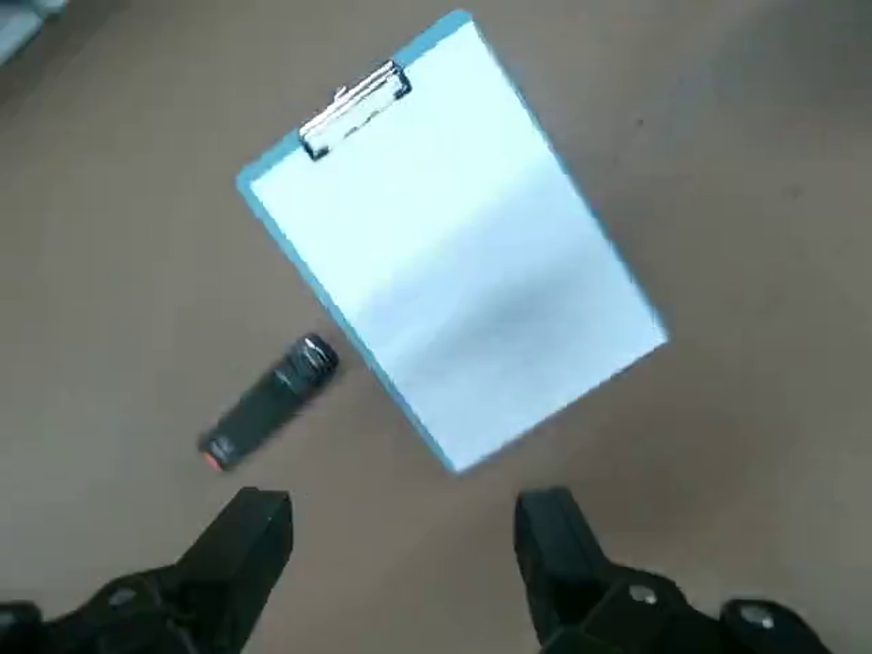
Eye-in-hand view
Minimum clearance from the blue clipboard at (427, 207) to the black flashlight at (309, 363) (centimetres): 1.6
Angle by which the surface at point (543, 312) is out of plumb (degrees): 90
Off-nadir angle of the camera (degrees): 11
